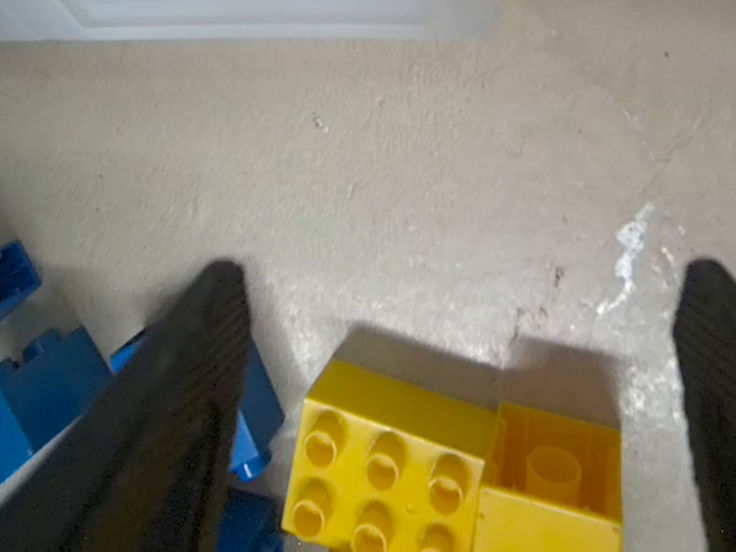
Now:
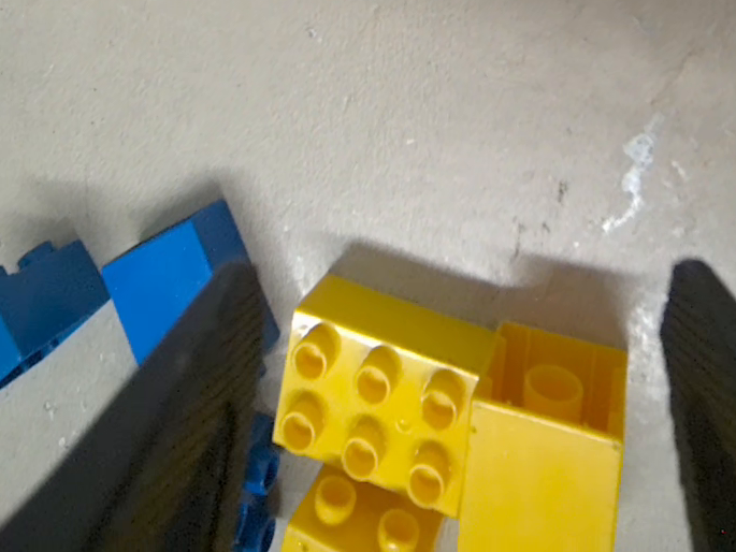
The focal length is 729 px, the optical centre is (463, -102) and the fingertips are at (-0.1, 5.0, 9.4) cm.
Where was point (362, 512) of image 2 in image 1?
out of view
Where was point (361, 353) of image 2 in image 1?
[369, 440]
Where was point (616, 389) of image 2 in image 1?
[612, 469]
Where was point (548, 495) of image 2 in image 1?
out of view
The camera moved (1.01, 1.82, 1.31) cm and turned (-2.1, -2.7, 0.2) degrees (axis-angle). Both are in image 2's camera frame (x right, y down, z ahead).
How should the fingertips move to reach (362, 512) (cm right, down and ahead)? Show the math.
Same point in image 1: out of view, so can't triangulate
Estimated depth ≈ 16.9 cm
Right of the camera ≈ -2.3 cm
Down from the camera ≈ 13.4 cm
From the fingertips = (right, down, depth) − fingertips = (-2.3, 13.4, 16.9) − (-0.1, 5.0, 9.4) = (-2.2, 8.4, 7.5) cm
Between the fingers? no
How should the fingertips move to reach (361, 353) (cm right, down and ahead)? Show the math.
Same point in image 1: (369, 440)
Lens distortion: small
With the camera's turn undone = (369, 440) rotated by (2.1, 2.7, -0.2) degrees = (407, 397)
Shift in x = 407 − 361 = 46 px
Pixels from centre = 407 − 463 = -56 px
Depth = (focal length × move right − pixels from centre × move ahead) ÷ shift = (729 × 1.01 − (-56) × 1.31) ÷ 46 = (736.29 − (-73.36)) ÷ 46 = 809.65 ÷ 46 = 17.6 cm
Right of the camera ≈ -2.5 cm
Down from the camera ≈ 10.3 cm
From the fingertips = (right, down, depth) − fingertips = (-2.5, 10.3, 17.6) − (-0.1, 5.0, 9.4) = (-2.4, 5.3, 8.2) cm
Between the fingers? no
